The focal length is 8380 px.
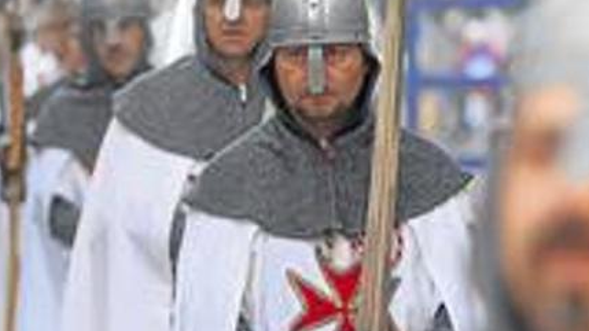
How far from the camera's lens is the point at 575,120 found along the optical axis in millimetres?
6555

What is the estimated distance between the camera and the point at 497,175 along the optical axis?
6.80 meters

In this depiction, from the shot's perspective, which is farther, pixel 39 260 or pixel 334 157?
pixel 39 260

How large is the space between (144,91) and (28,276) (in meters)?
6.72

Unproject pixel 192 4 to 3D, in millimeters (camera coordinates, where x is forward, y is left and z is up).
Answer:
(20816, 252, 399)

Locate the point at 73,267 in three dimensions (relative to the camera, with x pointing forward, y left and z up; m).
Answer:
(20.47, 0.54, -0.25)

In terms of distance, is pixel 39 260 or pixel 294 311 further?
pixel 39 260

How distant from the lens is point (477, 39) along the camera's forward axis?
46381mm

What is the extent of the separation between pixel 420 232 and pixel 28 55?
555 inches

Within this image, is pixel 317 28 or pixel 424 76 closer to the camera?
pixel 317 28

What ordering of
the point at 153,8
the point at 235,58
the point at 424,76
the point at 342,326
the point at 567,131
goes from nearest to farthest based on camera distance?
the point at 567,131
the point at 342,326
the point at 235,58
the point at 153,8
the point at 424,76

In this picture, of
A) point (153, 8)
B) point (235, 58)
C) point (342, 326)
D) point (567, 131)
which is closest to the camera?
point (567, 131)

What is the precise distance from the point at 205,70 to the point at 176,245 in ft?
1.32

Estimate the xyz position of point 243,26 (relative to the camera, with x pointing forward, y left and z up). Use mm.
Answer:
(18721, 113, 310)

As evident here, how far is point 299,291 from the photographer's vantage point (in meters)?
15.6

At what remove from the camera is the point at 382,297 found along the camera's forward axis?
1430cm

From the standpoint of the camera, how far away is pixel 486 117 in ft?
127

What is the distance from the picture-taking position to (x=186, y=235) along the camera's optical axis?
16343 mm

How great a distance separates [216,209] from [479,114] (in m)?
25.6

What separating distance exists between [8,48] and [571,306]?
19.6 m

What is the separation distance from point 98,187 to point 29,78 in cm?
893

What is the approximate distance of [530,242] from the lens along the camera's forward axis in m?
6.53

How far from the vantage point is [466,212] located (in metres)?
16.1
